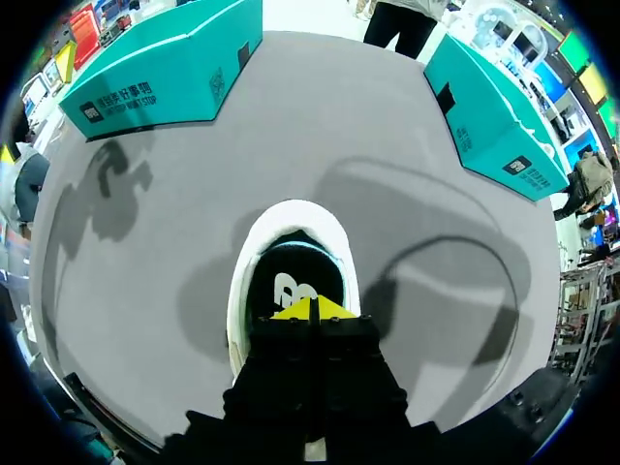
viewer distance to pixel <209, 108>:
22.2 cm
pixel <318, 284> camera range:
11.4 cm
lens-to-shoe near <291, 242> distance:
11.0 cm
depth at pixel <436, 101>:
32.0 cm
